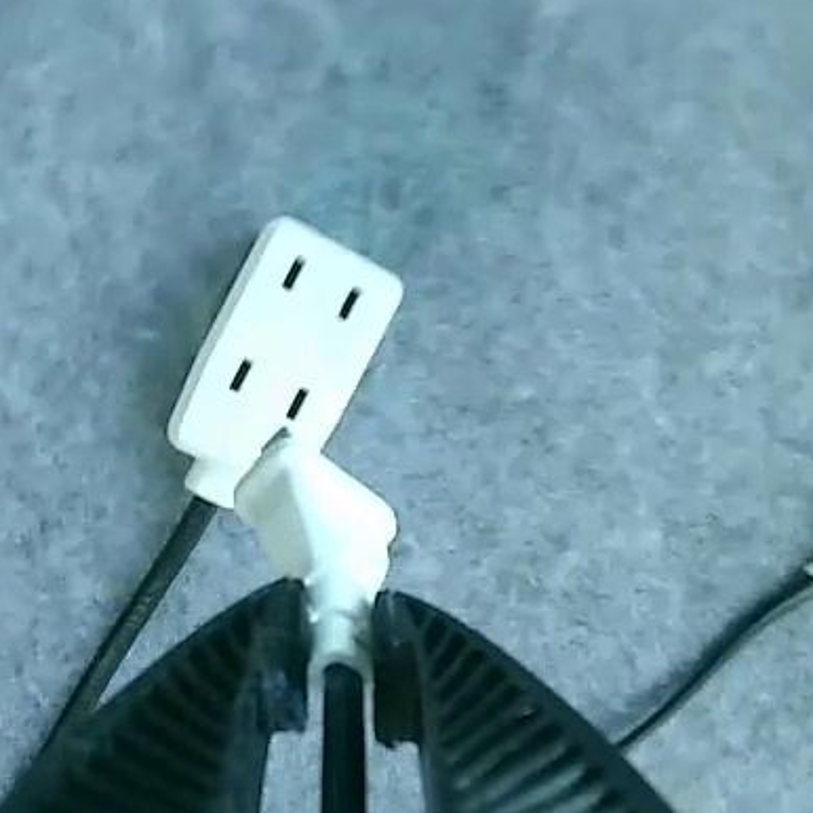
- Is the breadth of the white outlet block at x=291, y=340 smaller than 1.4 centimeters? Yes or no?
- No.
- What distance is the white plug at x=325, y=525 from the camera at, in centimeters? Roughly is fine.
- Depth: 14 centimeters.
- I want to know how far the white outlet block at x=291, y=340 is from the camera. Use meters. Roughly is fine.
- Roughly 0.18 meters from the viewpoint.
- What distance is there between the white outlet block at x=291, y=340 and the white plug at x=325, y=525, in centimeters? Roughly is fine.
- About 5 centimeters apart.
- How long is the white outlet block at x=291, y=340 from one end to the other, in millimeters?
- Roughly 55 millimeters at its longest.
